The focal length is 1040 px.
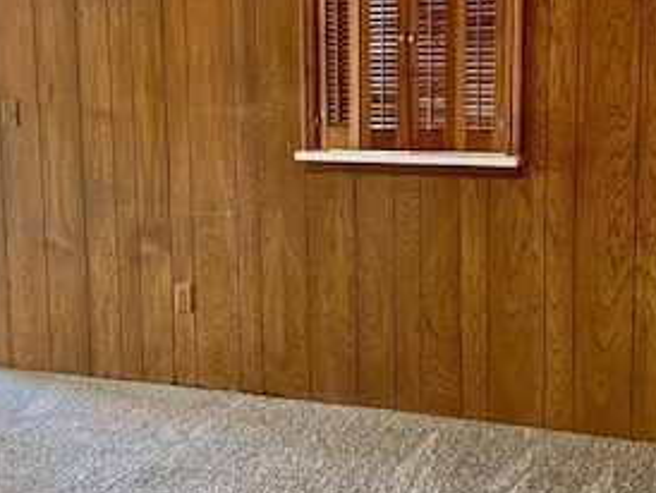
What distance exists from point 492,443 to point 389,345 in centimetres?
54

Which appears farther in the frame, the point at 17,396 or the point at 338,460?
the point at 17,396

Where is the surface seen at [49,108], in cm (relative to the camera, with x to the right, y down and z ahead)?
(-116, -57, 424)

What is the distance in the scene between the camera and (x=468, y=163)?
365 centimetres

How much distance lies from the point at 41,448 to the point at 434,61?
1.94 metres

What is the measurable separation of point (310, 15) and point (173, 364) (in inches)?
60.4

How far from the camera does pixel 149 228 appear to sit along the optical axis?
4200 millimetres

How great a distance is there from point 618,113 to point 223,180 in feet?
4.91

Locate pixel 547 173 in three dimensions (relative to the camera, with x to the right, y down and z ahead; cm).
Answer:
(76, -26, 362)

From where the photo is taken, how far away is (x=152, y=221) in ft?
13.7

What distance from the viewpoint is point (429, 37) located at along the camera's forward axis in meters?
3.66

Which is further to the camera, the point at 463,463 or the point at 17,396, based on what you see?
the point at 17,396

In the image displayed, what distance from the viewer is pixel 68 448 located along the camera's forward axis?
3.64 m

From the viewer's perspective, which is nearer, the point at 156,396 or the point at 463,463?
the point at 463,463

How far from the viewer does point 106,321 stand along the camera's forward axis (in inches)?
171

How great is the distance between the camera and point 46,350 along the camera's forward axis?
4.48m

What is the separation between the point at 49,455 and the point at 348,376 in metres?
1.15

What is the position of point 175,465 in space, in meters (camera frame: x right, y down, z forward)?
(-0.51, 0.73, 3.50)

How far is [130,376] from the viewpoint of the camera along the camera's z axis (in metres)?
4.35

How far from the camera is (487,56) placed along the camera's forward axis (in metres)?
3.61

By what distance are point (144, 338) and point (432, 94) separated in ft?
5.17
